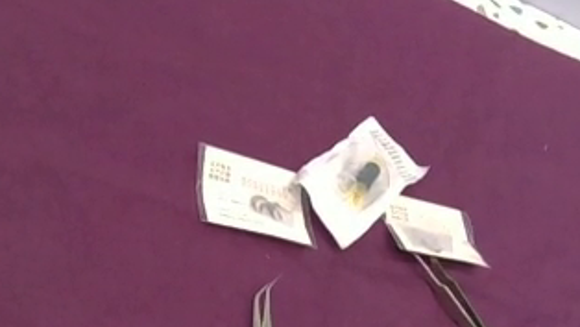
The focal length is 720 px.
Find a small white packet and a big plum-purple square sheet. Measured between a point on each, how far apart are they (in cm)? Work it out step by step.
Small white packet: at (353, 180), depth ≈ 43.2 cm
Big plum-purple square sheet: at (132, 13), depth ≈ 42.7 cm
Offset across the image ≈ 16.5 cm
Depth offset = 43.2 - 42.7 = 0.5 cm
Straight-line distance = sqrt(offset across the image^2 + depth offset^2) = sqrt(16.5^2 + 0.5^2) = 16.5 cm
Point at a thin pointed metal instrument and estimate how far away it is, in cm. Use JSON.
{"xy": [263, 313], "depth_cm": 35.6}
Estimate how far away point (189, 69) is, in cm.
42.4
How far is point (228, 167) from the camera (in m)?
0.40
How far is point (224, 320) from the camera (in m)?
0.35
